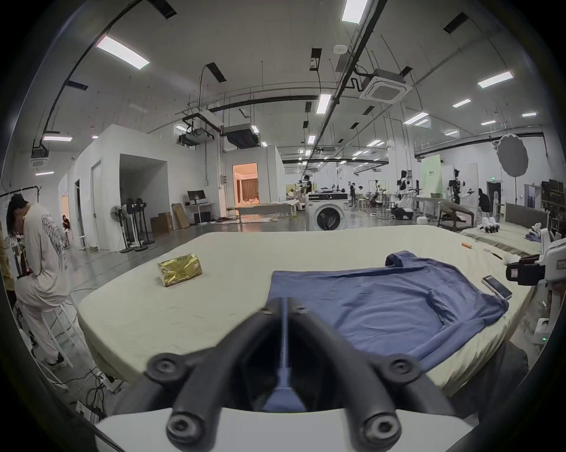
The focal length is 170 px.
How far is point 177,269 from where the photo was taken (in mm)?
509

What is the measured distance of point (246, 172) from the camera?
7388mm

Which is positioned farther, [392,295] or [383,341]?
[392,295]

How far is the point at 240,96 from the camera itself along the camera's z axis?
5.420 meters

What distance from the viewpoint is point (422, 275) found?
0.436 meters

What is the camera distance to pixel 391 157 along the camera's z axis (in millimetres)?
6165

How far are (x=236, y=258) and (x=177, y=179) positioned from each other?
5.853 meters

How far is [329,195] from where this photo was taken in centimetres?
228.4

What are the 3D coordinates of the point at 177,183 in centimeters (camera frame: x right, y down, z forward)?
(-375.5, -153.3, 503.1)

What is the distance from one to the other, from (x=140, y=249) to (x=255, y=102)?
495.9cm

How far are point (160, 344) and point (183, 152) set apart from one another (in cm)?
686.1

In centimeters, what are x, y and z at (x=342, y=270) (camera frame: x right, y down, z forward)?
(21.0, 16.0, 56.2)

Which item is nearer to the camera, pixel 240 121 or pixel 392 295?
pixel 392 295

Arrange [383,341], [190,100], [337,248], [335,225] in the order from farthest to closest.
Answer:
1. [190,100]
2. [335,225]
3. [337,248]
4. [383,341]

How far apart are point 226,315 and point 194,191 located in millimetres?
6289

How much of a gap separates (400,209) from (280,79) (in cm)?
620.4

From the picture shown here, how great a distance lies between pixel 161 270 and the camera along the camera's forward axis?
0.461 metres

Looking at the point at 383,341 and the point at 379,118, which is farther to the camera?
the point at 379,118

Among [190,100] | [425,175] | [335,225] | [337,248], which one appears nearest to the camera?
[337,248]

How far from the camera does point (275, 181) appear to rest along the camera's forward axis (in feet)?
23.482

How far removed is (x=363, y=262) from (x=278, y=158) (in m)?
7.763

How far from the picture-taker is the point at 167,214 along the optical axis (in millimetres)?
4581

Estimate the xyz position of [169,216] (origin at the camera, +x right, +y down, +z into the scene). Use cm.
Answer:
(-372.5, -32.4, 464.4)
